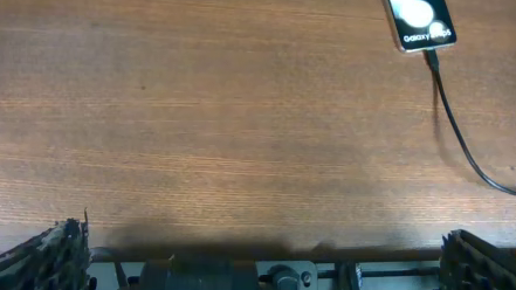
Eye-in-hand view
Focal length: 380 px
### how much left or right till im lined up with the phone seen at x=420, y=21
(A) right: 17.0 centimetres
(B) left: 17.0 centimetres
A

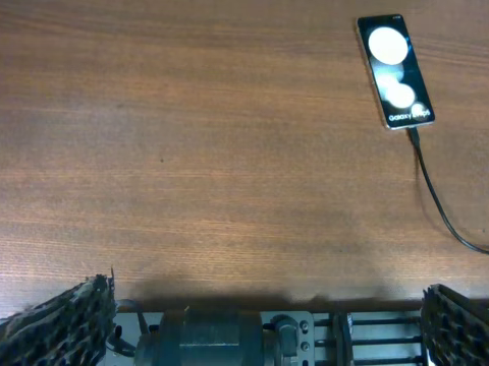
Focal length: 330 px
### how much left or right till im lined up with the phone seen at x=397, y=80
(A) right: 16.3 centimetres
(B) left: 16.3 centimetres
A

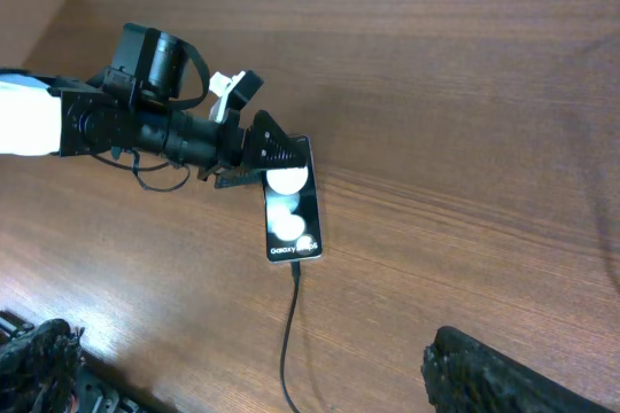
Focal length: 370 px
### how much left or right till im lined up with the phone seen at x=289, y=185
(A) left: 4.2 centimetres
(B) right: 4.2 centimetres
B

